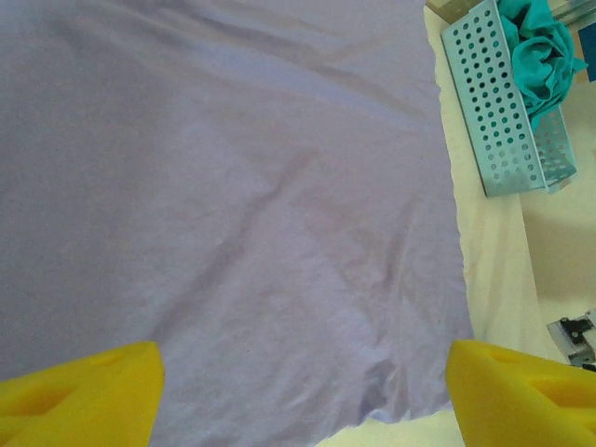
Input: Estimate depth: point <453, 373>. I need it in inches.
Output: roughly 3.6 in
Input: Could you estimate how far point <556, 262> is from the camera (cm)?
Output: roughly 65.3 cm
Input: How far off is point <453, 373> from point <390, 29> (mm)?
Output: roughly 471 mm
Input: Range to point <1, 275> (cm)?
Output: roughly 17.3 cm
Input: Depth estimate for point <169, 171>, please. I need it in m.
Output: roughly 0.238 m
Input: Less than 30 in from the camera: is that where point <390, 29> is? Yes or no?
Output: yes
